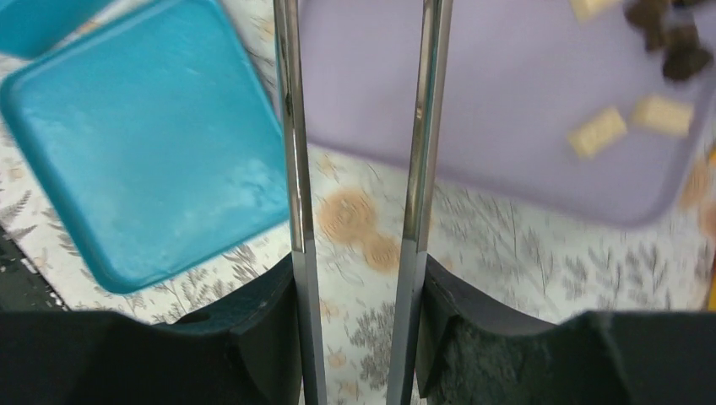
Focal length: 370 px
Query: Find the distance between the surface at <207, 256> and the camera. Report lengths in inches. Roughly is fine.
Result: 11
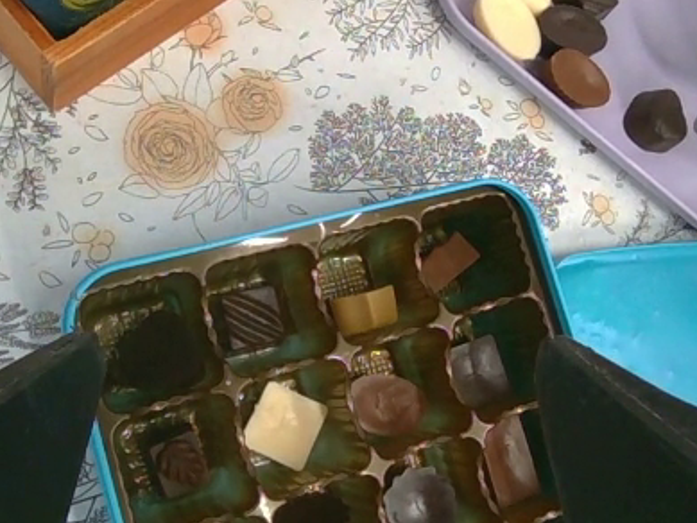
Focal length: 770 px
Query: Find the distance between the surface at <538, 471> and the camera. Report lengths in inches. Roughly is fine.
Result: 12
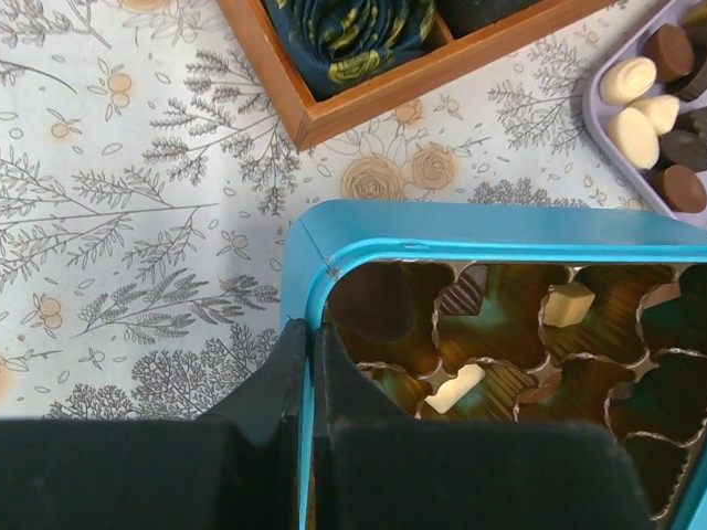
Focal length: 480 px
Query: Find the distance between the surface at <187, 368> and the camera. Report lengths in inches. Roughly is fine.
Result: 10
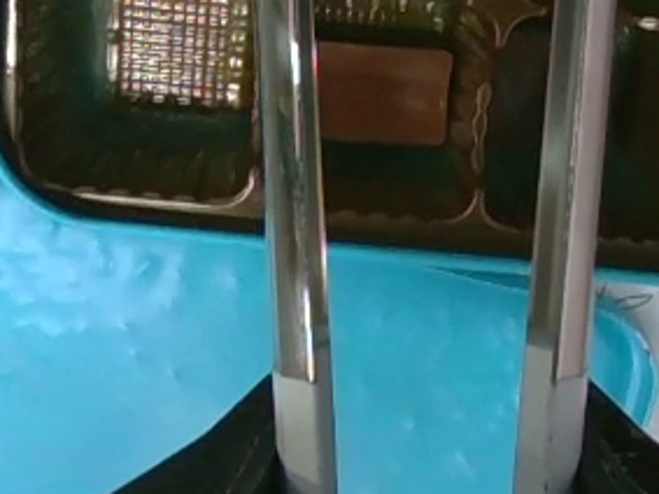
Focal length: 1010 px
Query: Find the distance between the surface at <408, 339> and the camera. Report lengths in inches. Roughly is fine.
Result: 10
